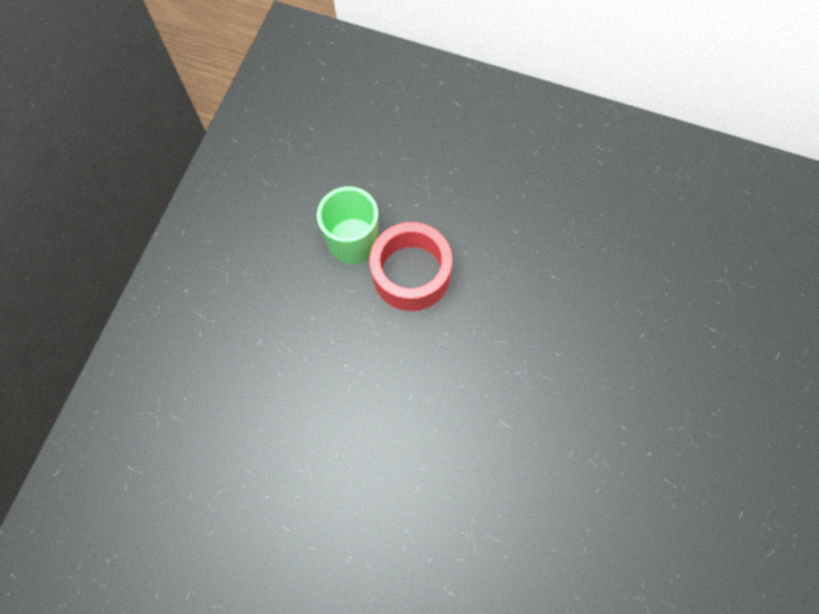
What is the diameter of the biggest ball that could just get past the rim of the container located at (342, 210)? 2.6 inches
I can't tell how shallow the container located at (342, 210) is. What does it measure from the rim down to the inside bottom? 2.9 inches
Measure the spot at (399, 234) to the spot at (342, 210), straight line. 3.3 inches
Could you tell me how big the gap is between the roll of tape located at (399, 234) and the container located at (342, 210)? 0.2 inches
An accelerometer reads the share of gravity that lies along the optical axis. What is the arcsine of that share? 70°
